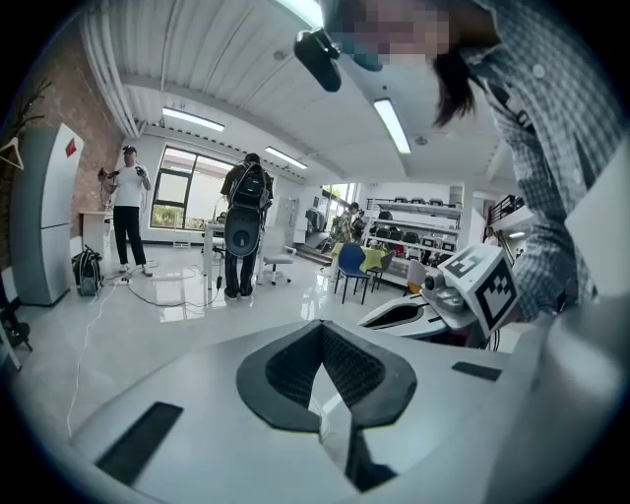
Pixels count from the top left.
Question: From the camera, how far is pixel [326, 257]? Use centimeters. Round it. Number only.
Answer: 444

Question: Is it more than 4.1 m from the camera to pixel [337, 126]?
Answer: No.

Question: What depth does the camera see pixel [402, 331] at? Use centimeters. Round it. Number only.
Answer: 13

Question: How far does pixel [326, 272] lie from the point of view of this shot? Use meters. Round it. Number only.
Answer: 3.52

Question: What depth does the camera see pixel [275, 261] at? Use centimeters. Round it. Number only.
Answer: 213

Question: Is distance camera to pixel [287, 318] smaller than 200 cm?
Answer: Yes.

